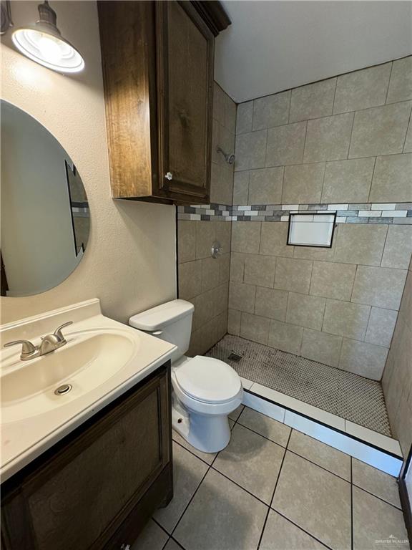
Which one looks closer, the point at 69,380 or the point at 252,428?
the point at 69,380

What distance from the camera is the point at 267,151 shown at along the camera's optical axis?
1.91 meters

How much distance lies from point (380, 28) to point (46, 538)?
2438 mm

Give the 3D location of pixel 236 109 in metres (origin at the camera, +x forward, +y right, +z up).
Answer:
(1.97, 0.26, 1.44)

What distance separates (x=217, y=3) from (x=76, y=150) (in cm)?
94

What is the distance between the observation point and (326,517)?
3.42ft

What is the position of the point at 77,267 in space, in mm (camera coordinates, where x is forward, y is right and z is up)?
(1021, -579, 34)

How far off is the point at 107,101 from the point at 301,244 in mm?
1616

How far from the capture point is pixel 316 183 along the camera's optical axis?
1.76 m

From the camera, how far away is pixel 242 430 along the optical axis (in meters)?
1.47

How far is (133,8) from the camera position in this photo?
83 cm

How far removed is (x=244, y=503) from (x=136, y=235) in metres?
1.45

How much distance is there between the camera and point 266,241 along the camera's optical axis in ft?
6.75

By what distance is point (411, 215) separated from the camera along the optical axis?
4.93ft

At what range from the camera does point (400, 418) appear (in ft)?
4.20

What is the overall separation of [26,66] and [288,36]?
52.0 inches

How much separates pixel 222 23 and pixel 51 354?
1.69 m

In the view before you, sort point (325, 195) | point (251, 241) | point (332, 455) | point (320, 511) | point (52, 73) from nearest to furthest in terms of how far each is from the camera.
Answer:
point (52, 73)
point (320, 511)
point (332, 455)
point (325, 195)
point (251, 241)

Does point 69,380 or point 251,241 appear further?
point 251,241

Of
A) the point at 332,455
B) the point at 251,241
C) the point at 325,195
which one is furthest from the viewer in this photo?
the point at 251,241

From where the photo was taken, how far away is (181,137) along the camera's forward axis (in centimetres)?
104

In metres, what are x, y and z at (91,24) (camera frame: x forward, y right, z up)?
(0.93, -0.47, 1.03)

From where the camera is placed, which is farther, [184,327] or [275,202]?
[275,202]
